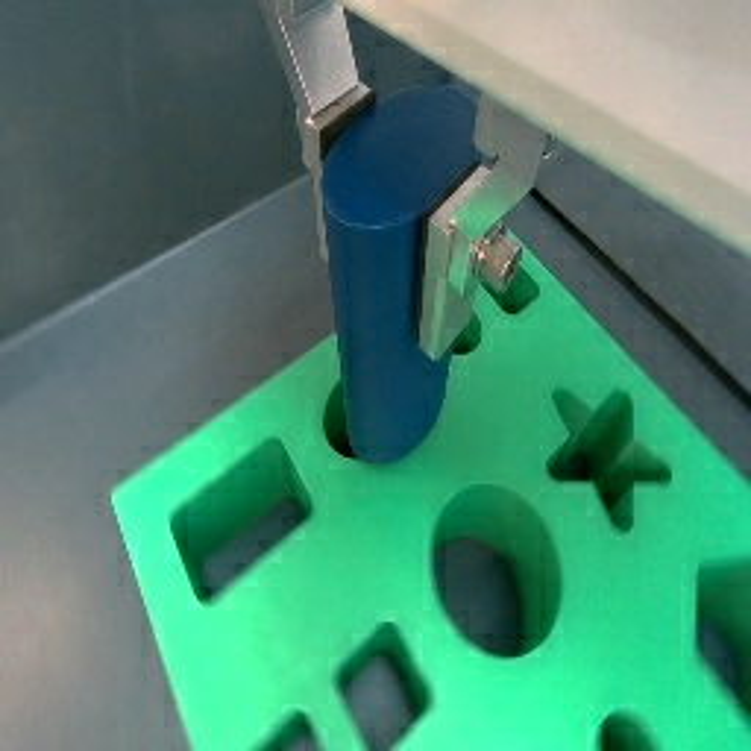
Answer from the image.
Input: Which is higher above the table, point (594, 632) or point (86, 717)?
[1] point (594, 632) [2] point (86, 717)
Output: 1
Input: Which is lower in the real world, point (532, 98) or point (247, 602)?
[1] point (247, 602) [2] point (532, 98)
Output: 1
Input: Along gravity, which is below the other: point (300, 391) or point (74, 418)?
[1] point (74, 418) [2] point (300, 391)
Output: 1
